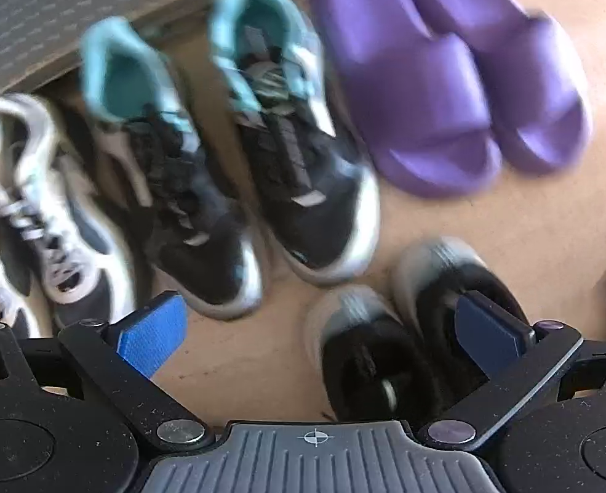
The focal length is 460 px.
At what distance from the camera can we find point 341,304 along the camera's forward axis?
0.32 metres

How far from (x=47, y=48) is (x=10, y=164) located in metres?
0.12

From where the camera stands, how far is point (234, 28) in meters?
0.32

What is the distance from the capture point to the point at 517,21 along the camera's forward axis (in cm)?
33.2

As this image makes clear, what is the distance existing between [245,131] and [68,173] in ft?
0.50

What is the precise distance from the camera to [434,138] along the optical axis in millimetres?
332

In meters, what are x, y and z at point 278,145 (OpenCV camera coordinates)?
(-0.018, -0.071, 0.319)

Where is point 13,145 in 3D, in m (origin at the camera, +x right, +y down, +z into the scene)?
(-0.244, -0.077, 0.323)

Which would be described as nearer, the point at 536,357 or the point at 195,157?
the point at 536,357

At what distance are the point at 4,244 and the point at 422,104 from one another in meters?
0.37

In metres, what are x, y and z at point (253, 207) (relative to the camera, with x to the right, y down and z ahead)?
(-0.039, -0.030, 0.357)

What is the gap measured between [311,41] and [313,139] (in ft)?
0.24

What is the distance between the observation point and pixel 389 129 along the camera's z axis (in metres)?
0.34

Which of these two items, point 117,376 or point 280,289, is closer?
point 117,376

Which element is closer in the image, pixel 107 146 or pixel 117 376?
pixel 117 376

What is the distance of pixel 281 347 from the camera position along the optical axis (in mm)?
386

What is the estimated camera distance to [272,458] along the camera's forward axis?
5.9 centimetres

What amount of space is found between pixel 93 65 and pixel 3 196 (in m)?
0.13

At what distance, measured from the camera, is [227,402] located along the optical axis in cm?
38.8

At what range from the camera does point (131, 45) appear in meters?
0.31

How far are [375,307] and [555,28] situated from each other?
10.63 inches
